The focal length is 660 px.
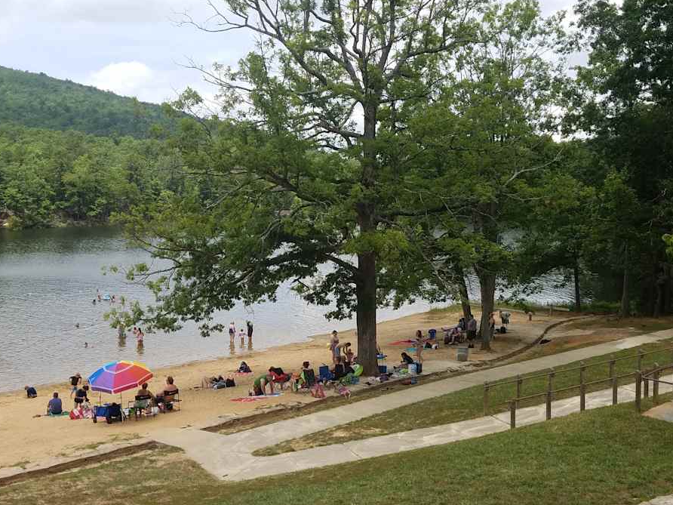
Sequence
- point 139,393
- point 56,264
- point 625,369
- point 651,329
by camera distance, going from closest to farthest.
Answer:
point 625,369
point 139,393
point 651,329
point 56,264

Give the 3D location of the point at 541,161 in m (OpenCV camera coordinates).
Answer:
(9.48, -4.19, 30.62)

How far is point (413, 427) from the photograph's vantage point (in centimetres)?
1537

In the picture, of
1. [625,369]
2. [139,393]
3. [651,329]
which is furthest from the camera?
[651,329]

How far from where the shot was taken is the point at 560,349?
25.6 metres

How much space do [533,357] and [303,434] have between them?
1179 cm

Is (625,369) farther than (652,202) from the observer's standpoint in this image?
No

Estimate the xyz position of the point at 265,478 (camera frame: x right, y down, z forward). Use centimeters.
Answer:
(-131, 421, 1227)

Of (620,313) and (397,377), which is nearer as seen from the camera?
(397,377)

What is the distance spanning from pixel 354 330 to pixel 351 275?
18.4 metres

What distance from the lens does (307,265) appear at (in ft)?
77.1

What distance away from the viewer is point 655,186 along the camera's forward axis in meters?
33.5

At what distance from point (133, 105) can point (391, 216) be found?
9.59m

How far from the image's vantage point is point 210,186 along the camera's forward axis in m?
24.0

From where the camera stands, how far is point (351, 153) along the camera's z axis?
21820 millimetres

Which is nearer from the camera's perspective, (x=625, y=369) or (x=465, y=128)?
(x=625, y=369)

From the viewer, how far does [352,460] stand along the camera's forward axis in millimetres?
13016

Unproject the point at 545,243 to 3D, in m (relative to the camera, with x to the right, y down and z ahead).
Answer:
(12.48, -0.54, 39.56)

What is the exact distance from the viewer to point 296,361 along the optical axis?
31.9m

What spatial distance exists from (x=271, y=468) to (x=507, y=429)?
194 inches

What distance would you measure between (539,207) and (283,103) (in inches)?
411

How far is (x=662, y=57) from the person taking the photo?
2683cm

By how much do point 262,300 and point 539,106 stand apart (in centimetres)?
1598
